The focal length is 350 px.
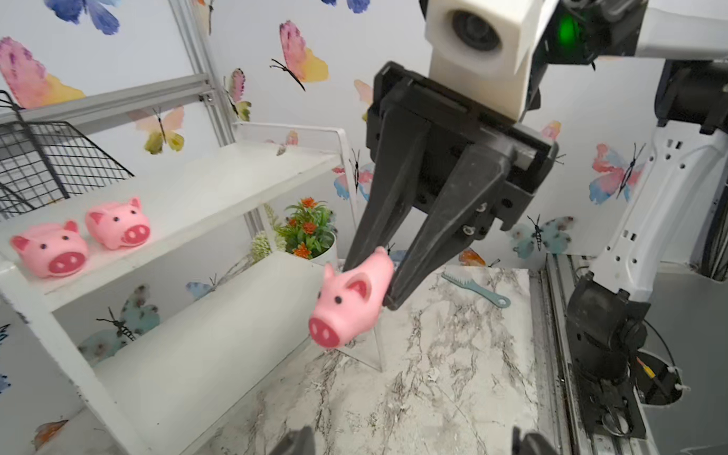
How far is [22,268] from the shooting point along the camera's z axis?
0.261m

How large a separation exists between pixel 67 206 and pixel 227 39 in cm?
51.4

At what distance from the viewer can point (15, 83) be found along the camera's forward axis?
54.9 cm

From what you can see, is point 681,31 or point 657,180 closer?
point 681,31

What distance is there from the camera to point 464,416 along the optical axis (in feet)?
1.549

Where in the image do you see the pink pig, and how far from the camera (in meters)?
(348, 299), 0.137 meters

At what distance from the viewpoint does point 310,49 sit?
0.729 meters

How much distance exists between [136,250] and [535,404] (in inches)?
19.50

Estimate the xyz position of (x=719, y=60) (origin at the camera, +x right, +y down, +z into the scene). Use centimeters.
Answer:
(34.1, -15.1, 30.6)

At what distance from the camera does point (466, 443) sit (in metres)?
0.439

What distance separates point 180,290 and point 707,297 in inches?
39.88

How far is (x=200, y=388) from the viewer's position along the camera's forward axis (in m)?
0.385

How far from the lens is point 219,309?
19.71 inches

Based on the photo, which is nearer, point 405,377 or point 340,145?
point 340,145

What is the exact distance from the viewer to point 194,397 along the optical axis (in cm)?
37.6

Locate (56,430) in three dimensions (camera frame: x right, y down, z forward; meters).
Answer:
(-0.460, 0.289, 0.590)

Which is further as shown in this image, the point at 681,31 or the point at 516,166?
the point at 681,31

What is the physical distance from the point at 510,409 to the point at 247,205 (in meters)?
0.422
